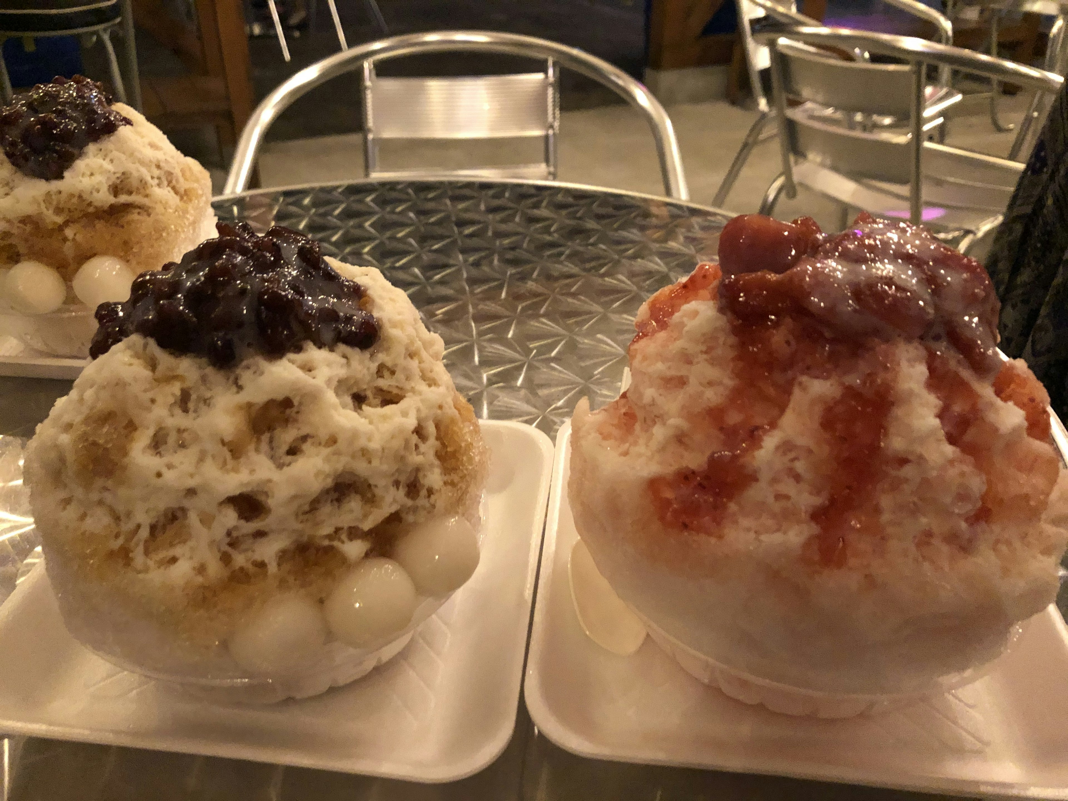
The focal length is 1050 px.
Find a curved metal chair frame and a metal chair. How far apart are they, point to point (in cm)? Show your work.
Curved metal chair frame: pixel (460, 44), depth ~ 126.3 cm
Metal chair: pixel (460, 101), depth ~ 131.4 cm
Difference across the image ~ 5.5 cm
Depth difference = 131.4 - 126.3 = 5.1 cm
Distance = sqrt(difference across the image**2 + depth difference**2) = sqrt(5.5**2 + 5.1**2) = 7.5 cm
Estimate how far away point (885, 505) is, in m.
0.498
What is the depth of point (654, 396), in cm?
53.2
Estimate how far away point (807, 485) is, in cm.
49.9
